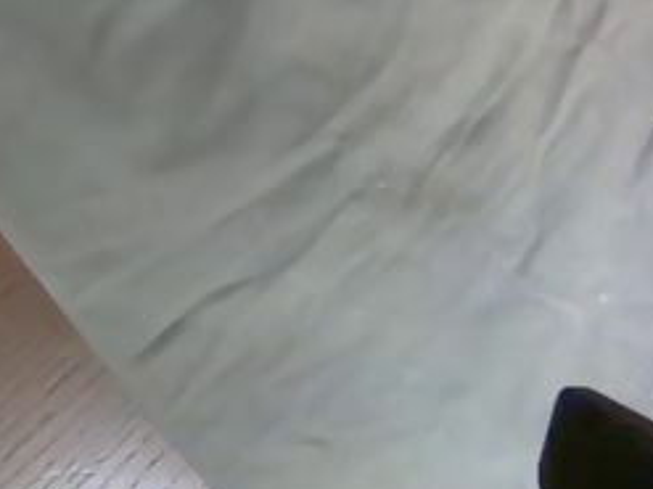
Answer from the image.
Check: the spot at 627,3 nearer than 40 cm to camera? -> yes
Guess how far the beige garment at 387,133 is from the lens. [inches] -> Looks like 11 in.
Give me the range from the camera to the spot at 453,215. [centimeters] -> 30 cm or so.
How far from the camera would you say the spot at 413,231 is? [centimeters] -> 30 cm.
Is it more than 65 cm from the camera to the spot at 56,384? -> no
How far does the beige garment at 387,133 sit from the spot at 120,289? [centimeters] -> I get 10 cm.
